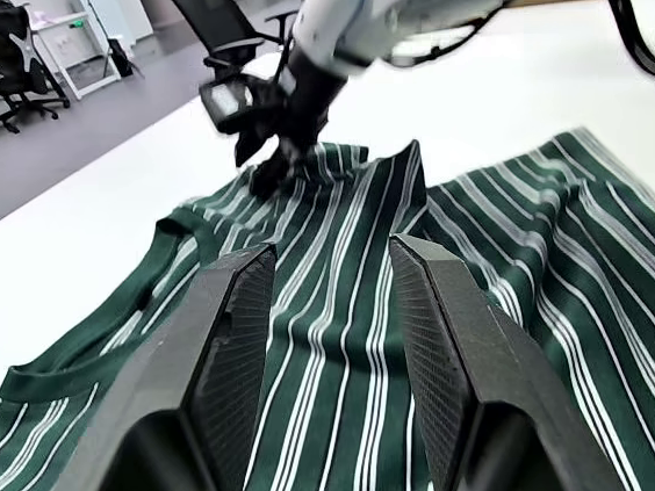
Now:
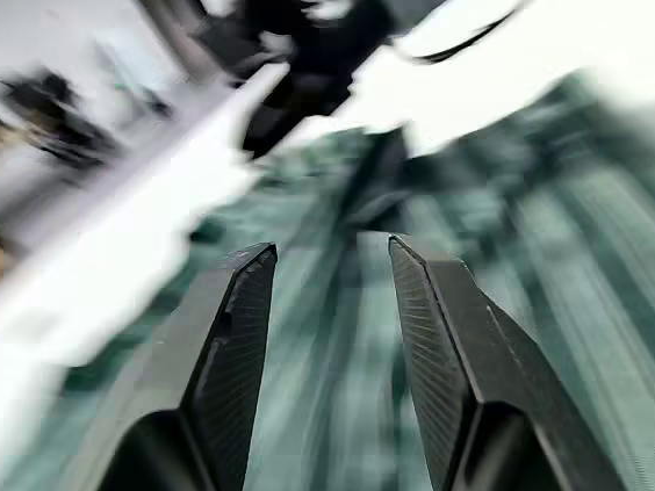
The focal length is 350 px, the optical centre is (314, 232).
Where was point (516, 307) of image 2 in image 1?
hidden
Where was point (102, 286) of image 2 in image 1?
[10, 284]
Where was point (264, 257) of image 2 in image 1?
on the gripper
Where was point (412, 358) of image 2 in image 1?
on the gripper
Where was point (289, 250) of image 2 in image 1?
hidden
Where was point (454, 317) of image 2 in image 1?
on the gripper
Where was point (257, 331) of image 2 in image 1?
on the gripper
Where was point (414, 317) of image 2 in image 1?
on the gripper
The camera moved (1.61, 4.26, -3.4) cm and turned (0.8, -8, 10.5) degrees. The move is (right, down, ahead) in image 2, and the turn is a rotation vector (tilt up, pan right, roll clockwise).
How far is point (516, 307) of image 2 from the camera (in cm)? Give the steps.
In image 1: hidden, so can't triangulate
Depth by eye ≈ 19.1 cm
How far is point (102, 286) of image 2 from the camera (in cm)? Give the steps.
In image 1: (10, 284)
Lens distortion: small
Corrected for the turn = (10, 284) rotated by (-0.8, 8, -10.5) degrees = (99, 329)
Parallax in y = 329 - 286 = 43 px
Pixels from centre = 329 - 232 = 97 px
Depth = (focal length × move down - pixels from centre × move ahead) / parallax = (350 × 4.26 - 97 × (-3.4)) / 43 = (1491 - (-329.8)) / 43 = 1820.8 / 43 = 42.3 cm
